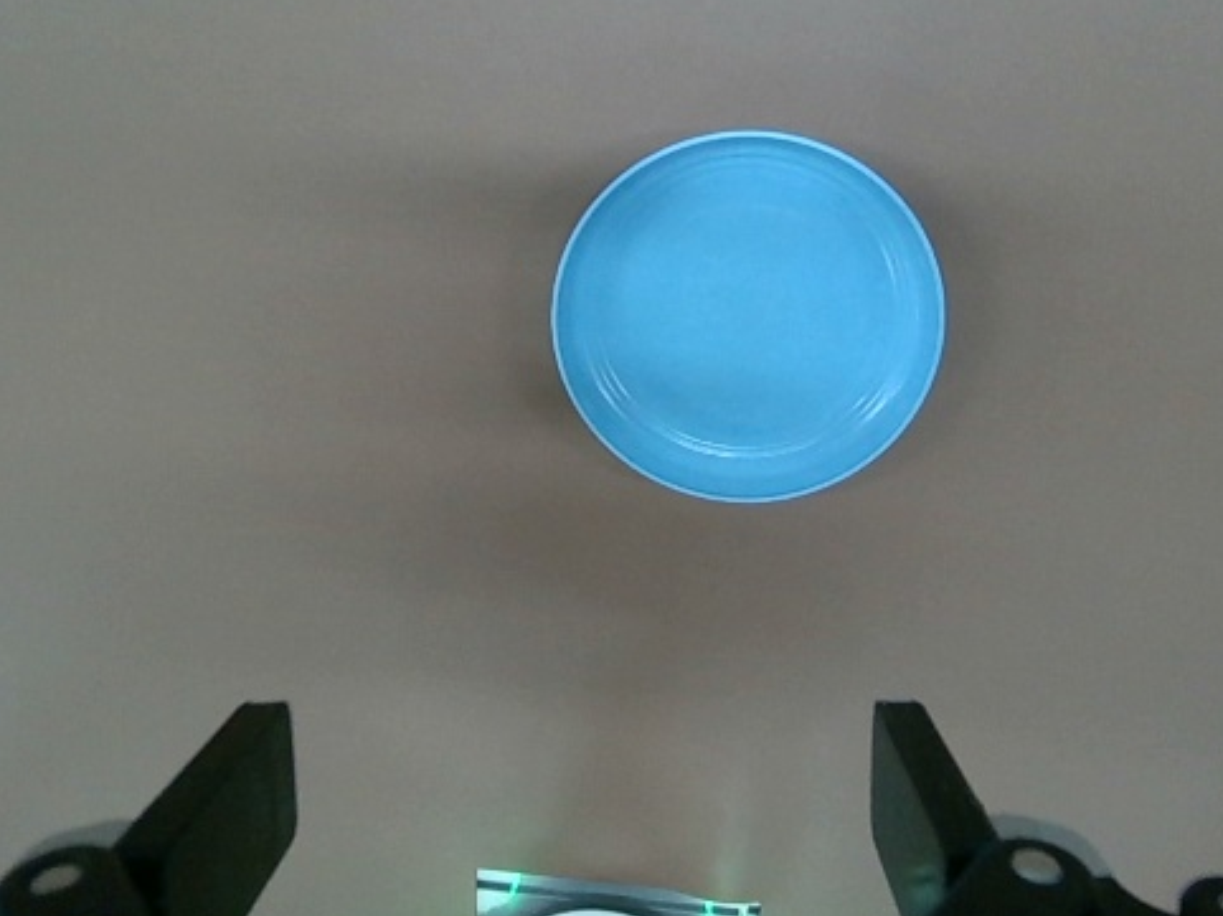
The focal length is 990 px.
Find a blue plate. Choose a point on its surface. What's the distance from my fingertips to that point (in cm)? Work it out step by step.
Where the fingertips would meet: at (585, 722), depth ≈ 16.4 cm
Blue plate: at (749, 287), depth ≈ 51.0 cm
Forward = object depth - fingertip depth = 51.0 - 16.4 = 34.6 cm
Right of the fingertips ≈ 6.3 cm
Down from the fingertips ≈ -9.5 cm
Distance = √(forward² + right² + down²) = √(34.6² + 6.3² + (-9.5)²) = 36.4 cm
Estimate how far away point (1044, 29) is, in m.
0.461
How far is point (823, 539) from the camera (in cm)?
56.4
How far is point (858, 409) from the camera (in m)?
0.526
